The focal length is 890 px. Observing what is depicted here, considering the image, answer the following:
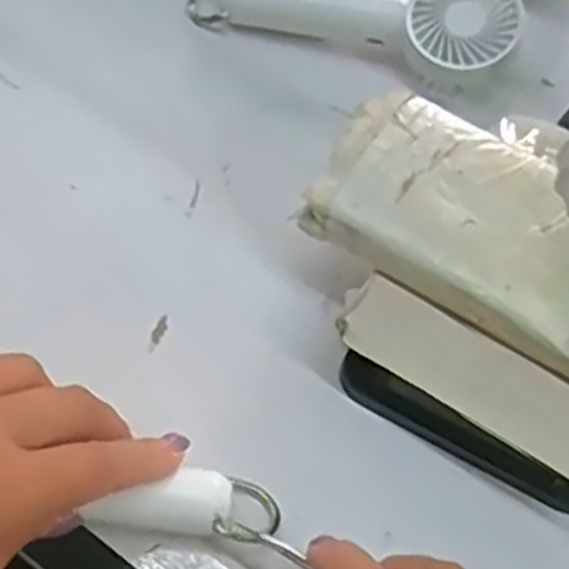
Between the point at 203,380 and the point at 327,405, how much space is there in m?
0.054

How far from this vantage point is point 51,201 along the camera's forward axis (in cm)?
41.5

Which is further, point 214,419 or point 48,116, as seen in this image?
point 48,116

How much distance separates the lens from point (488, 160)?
376mm

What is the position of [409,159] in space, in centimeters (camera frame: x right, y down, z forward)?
(5.1, -5.0, 37.3)

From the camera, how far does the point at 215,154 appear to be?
1.434ft

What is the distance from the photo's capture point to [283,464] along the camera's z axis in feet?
1.201

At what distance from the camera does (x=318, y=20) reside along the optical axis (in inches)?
18.26

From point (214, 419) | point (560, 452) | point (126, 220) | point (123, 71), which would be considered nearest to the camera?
point (560, 452)

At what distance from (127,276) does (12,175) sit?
0.079 m

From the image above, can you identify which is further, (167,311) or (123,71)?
(123,71)

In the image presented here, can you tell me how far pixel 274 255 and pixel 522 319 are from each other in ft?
0.399

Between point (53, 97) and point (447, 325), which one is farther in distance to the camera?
point (53, 97)

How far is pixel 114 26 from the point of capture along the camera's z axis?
479 mm

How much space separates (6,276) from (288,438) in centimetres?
14.4

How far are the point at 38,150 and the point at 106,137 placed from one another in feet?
0.106

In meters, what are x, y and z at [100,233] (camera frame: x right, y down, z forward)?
(-0.083, -0.023, 0.407)

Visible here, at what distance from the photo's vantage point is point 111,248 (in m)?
0.405

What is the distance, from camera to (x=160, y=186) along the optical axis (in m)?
0.424

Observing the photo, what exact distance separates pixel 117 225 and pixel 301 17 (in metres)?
0.147

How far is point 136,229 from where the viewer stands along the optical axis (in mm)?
410

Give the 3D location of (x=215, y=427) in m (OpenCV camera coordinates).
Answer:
(-0.029, 0.060, 0.372)

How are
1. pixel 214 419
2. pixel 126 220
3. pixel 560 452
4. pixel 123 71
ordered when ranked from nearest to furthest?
1. pixel 560 452
2. pixel 214 419
3. pixel 126 220
4. pixel 123 71
